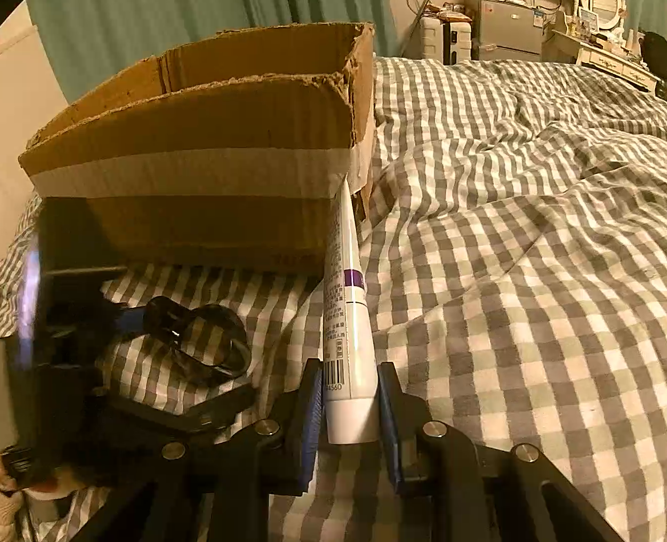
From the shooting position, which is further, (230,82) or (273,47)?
(273,47)

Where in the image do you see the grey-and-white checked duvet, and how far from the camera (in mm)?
(550,280), 130 mm

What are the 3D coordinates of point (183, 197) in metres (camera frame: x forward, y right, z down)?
(0.167, -0.091, -0.045)

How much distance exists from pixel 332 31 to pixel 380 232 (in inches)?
9.22

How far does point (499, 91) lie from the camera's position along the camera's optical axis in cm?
36.6

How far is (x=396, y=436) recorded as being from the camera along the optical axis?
73mm

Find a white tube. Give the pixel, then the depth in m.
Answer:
(348, 305), 0.114 m

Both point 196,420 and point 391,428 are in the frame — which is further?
point 196,420

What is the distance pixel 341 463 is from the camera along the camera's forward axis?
0.096 m

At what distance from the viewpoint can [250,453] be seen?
0.211 feet

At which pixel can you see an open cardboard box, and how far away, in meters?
(210, 155), 0.144 meters

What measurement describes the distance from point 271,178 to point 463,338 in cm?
12.1

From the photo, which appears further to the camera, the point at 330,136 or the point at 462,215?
the point at 462,215

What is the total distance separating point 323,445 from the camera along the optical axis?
10.5 centimetres

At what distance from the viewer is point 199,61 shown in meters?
0.288

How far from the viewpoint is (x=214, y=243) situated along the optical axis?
201 millimetres

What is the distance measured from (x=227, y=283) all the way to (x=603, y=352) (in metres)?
0.252

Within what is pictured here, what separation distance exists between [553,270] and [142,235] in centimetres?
27.2

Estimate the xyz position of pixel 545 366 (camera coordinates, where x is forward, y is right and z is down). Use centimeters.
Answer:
(9.1, 7.9, 3.5)

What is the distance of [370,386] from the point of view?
0.330ft
